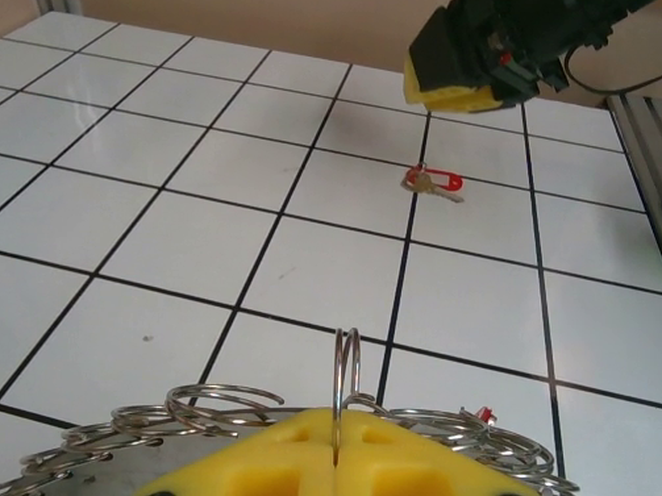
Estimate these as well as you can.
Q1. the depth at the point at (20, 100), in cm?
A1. It's about 49.7 centimeters away.

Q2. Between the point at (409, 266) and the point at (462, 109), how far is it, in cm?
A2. approx 13.5 centimeters

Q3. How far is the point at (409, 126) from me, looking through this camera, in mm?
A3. The depth is 521 millimeters.

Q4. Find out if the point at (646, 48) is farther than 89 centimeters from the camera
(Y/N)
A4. N

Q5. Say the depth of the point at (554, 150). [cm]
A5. I'd estimate 50.9 centimeters.

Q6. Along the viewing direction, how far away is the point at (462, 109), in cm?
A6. Around 40.8 centimeters.

